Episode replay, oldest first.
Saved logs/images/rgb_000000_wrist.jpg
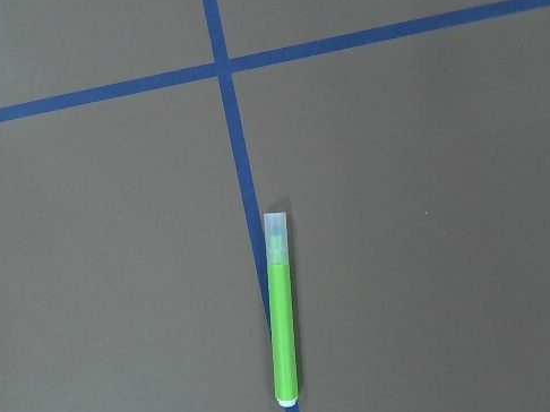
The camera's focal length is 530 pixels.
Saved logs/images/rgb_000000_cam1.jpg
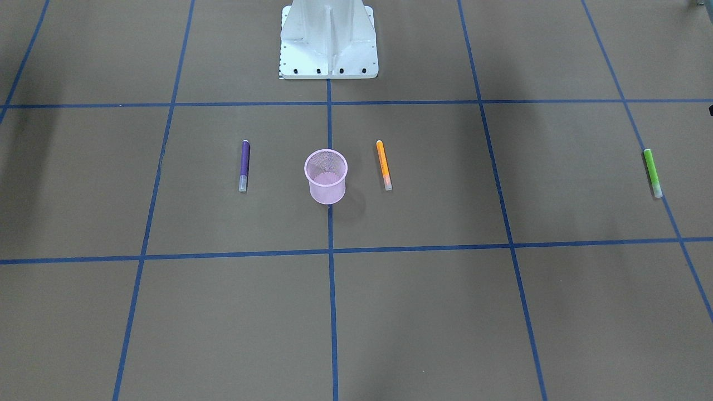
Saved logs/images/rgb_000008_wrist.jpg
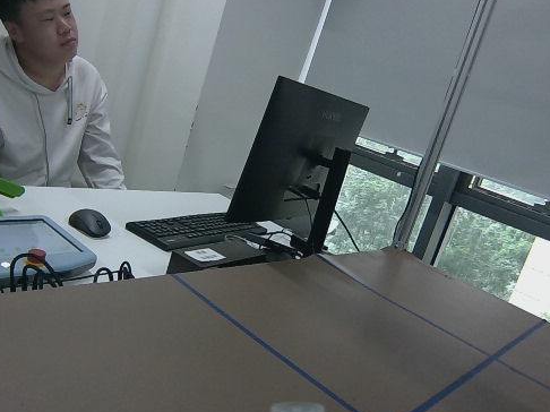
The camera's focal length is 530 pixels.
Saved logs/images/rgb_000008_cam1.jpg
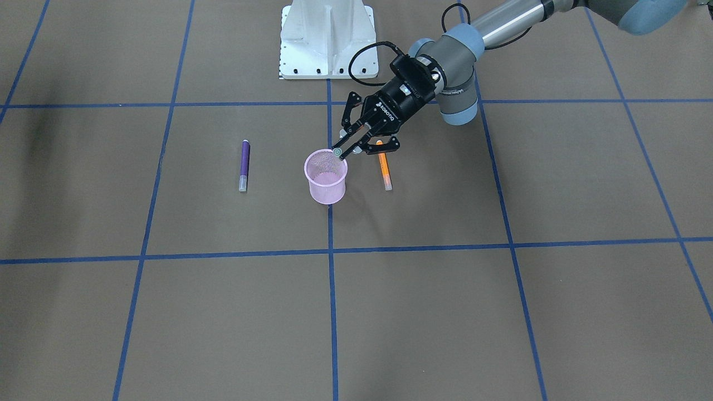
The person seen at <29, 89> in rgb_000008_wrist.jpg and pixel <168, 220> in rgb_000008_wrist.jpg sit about fifty centimetres from each other.
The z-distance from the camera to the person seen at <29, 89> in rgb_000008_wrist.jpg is one hundred thirty-five centimetres.
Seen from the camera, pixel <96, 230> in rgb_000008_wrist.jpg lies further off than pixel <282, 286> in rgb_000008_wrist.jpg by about twenty-three centimetres.
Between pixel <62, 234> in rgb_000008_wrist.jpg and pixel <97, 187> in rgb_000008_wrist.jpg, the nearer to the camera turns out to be pixel <62, 234> in rgb_000008_wrist.jpg.
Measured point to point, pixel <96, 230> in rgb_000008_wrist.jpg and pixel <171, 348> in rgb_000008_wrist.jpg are sixty centimetres apart.
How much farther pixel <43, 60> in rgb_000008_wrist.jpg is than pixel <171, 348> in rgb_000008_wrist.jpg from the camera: sixty-nine centimetres.
